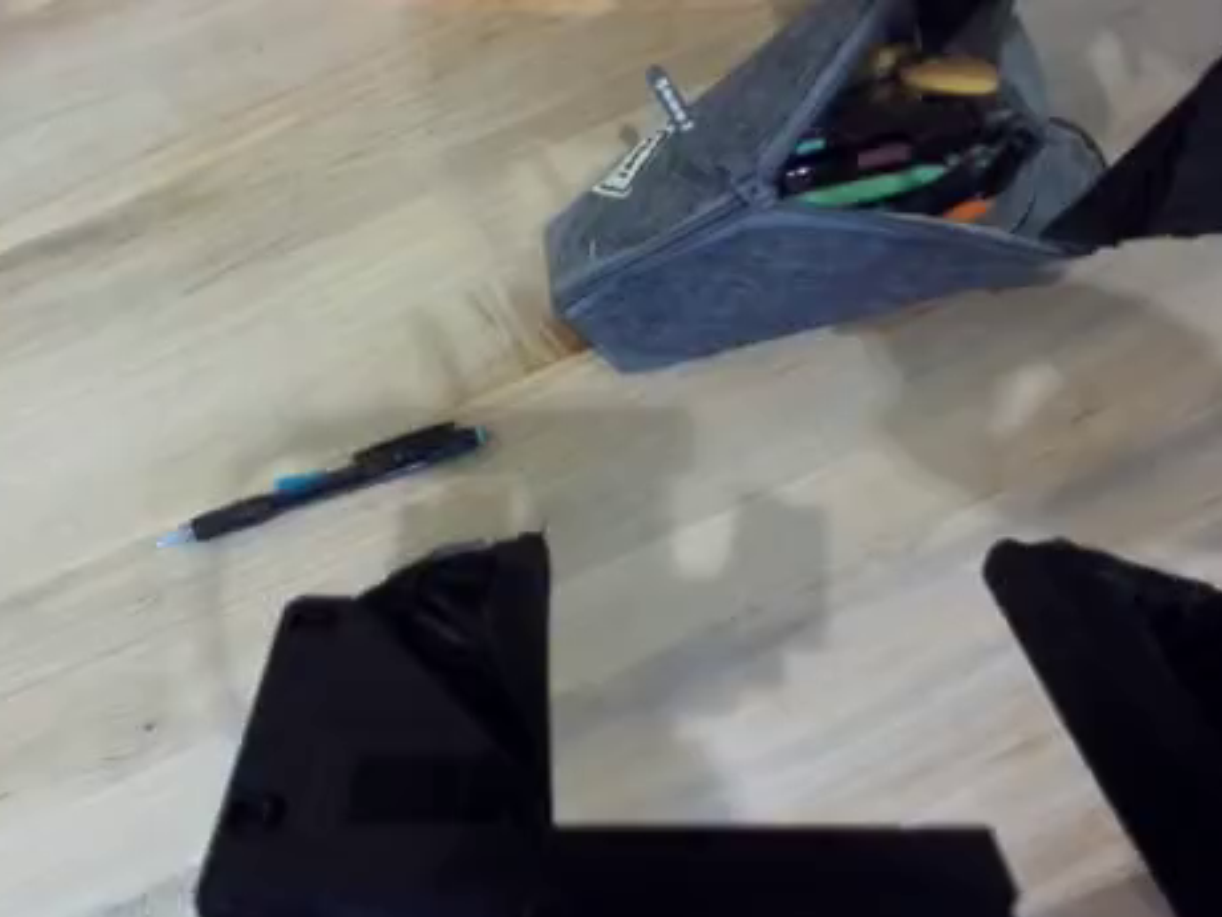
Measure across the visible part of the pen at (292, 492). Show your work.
True size ≈ 14.4 cm
Opposite edges: (166, 535), (481, 430)
Size in pixels = √((481 − 166)² + (535 − 430)²) = 332 px
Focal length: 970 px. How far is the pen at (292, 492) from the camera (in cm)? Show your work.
Depth = focal length × true size / size in pixels = 970 × 14.4 / 332 = 42.1 cm
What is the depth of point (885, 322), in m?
0.446
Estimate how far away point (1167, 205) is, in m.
0.319
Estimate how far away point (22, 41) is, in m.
0.417
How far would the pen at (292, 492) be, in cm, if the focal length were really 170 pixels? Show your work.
Depth = focal length × true size / size in pixels = 170 × 14.4 / 332 = 7.4 cm
